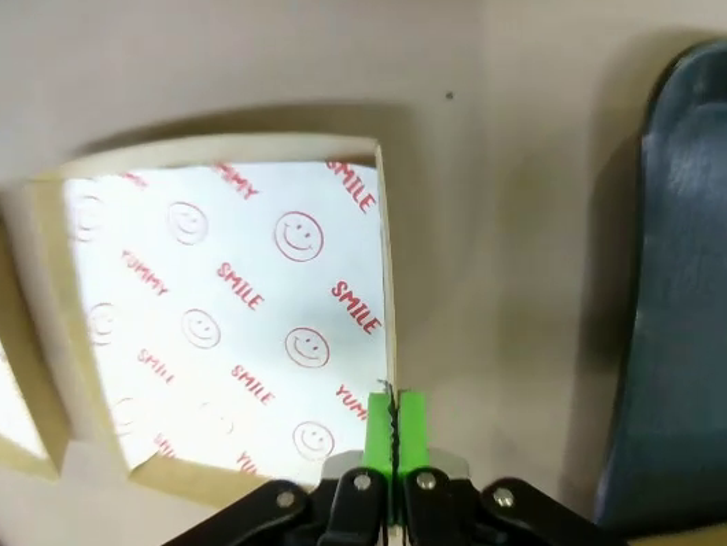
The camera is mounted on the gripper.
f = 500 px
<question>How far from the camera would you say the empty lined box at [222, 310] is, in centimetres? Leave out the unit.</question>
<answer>18.5</answer>
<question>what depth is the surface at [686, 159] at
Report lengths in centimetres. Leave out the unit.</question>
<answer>13.4</answer>
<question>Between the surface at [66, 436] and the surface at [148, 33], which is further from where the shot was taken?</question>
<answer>surface at [66, 436]</answer>
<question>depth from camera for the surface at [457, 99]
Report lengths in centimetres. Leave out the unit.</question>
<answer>14.5</answer>
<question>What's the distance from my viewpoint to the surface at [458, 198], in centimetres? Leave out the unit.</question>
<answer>15.7</answer>
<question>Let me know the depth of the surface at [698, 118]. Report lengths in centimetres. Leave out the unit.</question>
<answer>12.8</answer>
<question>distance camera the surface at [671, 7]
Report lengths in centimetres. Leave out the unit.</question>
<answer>12.1</answer>
